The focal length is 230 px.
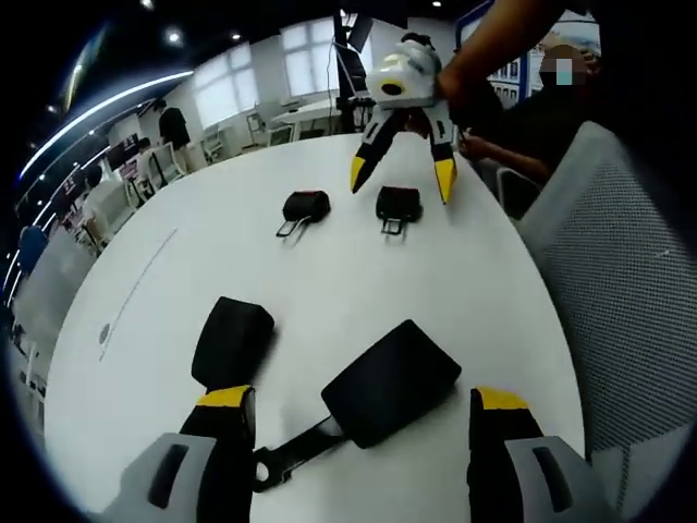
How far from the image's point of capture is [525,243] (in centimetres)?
24.2

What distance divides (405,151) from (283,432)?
0.490m

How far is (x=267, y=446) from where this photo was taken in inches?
4.44

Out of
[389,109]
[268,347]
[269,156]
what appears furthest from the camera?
[269,156]

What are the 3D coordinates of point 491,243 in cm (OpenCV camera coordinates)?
(13.8, -3.7, 21.4)

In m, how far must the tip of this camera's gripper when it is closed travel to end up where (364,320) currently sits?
0.063

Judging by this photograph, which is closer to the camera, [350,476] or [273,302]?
[350,476]

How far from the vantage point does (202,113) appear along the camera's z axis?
273.2 cm

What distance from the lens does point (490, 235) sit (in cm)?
22.2

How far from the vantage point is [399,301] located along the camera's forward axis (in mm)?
181

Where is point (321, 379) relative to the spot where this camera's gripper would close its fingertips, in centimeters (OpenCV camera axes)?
(-3.0, 1.0, 2.9)

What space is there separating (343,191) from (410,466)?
324mm

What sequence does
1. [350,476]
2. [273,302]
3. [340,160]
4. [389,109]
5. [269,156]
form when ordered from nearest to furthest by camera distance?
[350,476] → [273,302] → [389,109] → [340,160] → [269,156]

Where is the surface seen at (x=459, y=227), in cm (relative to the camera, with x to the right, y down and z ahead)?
(10.9, -5.7, 23.6)

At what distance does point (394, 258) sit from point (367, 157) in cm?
14.2

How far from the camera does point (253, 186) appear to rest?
386 mm

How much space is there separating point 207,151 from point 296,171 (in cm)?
401.6

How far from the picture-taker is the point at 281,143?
185.5 centimetres

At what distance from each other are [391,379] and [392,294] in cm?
8.3

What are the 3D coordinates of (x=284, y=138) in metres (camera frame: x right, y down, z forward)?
(-0.728, -1.339, 1.837)

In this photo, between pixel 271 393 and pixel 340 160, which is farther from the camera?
pixel 340 160

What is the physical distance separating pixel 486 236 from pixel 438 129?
0.134m

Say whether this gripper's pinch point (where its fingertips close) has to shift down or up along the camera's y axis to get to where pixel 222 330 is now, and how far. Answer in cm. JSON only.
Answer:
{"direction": "up", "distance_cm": 2.0}

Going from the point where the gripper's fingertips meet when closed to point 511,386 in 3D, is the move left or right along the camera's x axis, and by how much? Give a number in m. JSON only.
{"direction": "right", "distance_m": 0.099}

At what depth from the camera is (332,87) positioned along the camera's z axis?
2790 millimetres

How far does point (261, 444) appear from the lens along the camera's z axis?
4.47 inches

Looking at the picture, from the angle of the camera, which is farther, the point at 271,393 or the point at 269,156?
the point at 269,156
